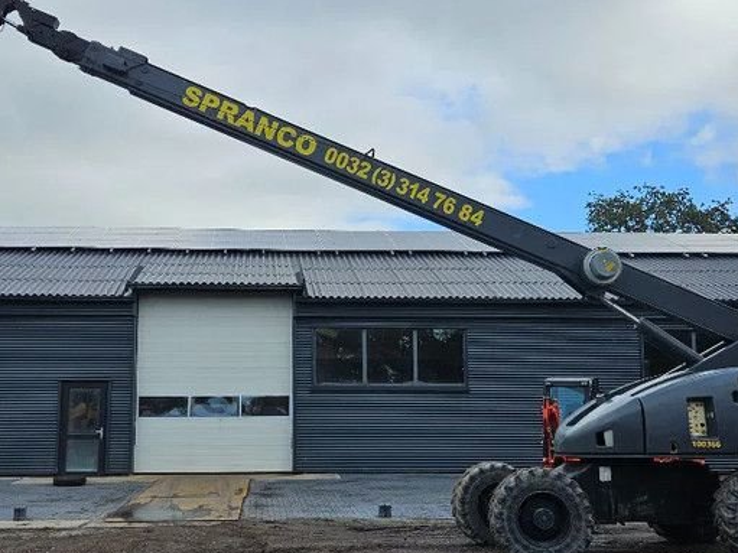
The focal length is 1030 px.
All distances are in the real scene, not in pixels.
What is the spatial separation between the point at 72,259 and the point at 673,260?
551 inches

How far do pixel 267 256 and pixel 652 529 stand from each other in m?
12.8

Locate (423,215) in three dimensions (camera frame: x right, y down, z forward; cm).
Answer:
(61, -68, 1147)

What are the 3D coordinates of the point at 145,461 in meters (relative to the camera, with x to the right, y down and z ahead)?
(-4.47, 3.69, 20.29)

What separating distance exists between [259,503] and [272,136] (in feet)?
22.8

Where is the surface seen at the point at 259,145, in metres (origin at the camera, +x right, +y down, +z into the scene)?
(-1.19, -1.42, 11.05)

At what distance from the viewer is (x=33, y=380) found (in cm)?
2026

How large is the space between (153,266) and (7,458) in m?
5.06

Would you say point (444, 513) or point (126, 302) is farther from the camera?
point (126, 302)

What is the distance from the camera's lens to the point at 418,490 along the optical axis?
17.7 m

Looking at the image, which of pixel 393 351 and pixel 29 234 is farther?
pixel 29 234

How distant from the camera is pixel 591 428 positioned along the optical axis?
1072cm

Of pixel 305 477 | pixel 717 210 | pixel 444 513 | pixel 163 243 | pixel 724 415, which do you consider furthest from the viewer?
pixel 717 210

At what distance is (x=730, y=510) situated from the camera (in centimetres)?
1028

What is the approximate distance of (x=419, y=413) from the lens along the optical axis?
20.9m

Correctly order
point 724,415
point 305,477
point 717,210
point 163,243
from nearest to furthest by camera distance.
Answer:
point 724,415
point 305,477
point 163,243
point 717,210

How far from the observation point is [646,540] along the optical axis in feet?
40.3

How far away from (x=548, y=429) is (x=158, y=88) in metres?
6.13

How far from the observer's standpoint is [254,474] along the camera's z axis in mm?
20447

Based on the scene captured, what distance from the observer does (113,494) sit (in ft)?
55.8

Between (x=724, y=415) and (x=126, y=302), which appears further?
(x=126, y=302)

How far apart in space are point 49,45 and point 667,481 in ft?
26.5

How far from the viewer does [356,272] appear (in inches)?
896
